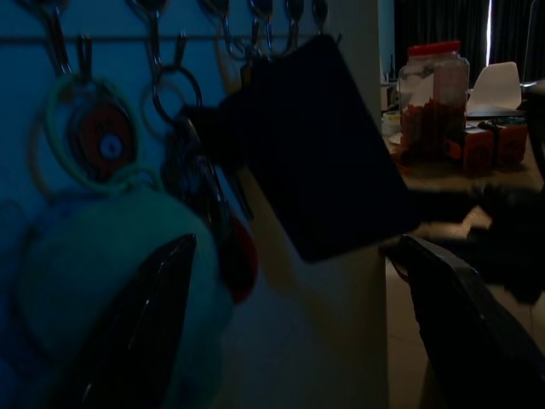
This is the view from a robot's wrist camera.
Q1. From this vantage point, how far off is the spot at (192, 20)? [inches] Answer in JSON.
A1. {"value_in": 5.9}

Q2. How much is the distance from the spot at (227, 92) to the spot at (184, 326)? [inches] Answer in JSON.
A2. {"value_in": 4.7}

Q3. what is distance between the spot at (53, 71) and the spot at (192, 20)
[inches] Answer in JSON.
A3. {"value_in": 2.8}

Q4. Let me know how far beyond the spot at (64, 182) the spot at (227, 92) sits along the viewing direction. [inches] Answer in JSON.
A4. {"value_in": 3.0}

Q5. Depth to the spot at (53, 71), please. [inches] Answer in JSON.
A5. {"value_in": 3.9}

